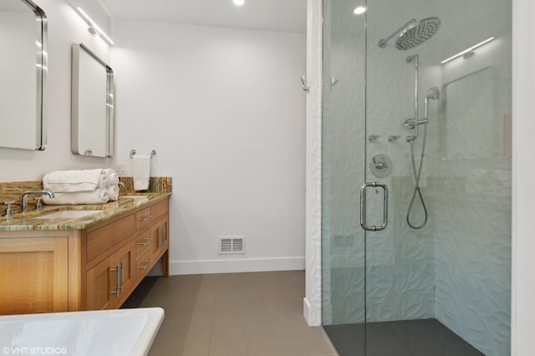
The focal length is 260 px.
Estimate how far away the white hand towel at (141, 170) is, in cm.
261.1
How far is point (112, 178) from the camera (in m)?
1.94
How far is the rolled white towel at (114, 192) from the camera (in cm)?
193.1
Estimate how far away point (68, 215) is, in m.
1.54
